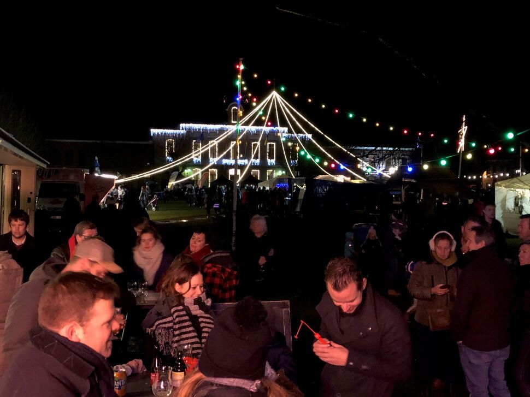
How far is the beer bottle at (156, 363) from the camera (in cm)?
327.4
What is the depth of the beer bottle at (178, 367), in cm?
307.8
